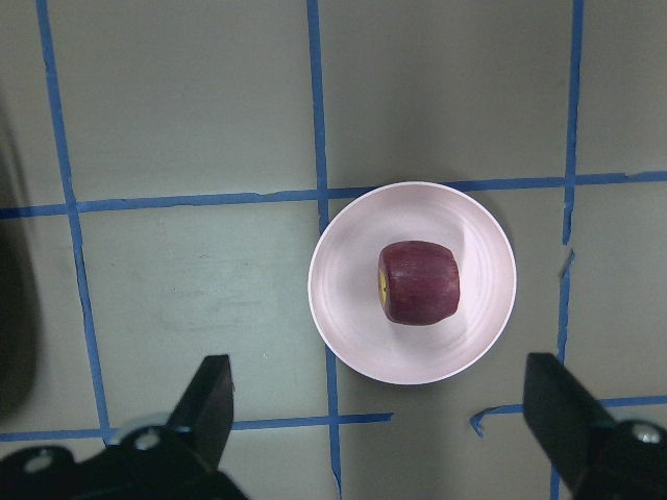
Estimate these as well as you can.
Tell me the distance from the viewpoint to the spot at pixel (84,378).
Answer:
Roughly 49.6 centimeters.
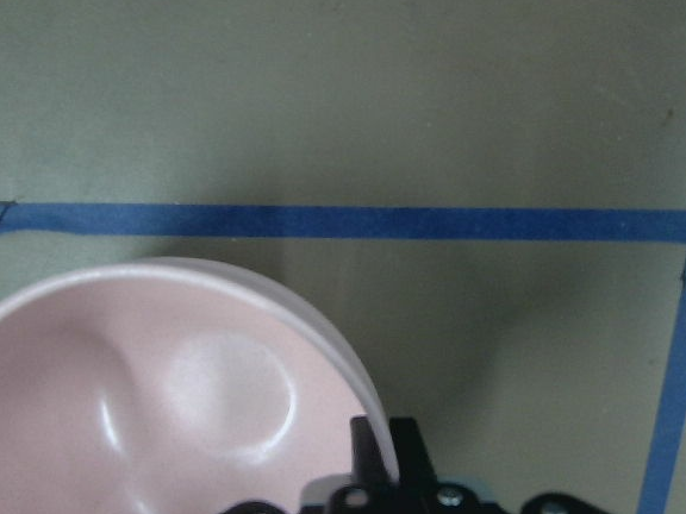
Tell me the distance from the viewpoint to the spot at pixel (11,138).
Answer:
Roughly 16.2 centimeters.
